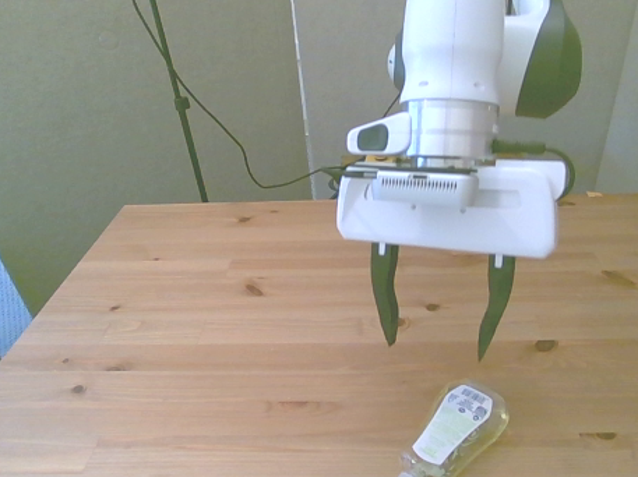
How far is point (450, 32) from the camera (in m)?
0.434
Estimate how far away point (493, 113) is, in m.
0.458
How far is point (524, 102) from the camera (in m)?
0.527
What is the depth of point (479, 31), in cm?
43.6
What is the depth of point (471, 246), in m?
0.470
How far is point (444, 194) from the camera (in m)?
0.478
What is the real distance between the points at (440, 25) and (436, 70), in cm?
3.4
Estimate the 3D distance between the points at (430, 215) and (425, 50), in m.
0.137
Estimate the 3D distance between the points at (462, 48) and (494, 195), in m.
0.122
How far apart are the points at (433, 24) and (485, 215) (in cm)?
16.0
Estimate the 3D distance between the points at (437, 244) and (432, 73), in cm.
14.5
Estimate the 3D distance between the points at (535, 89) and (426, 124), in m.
0.137
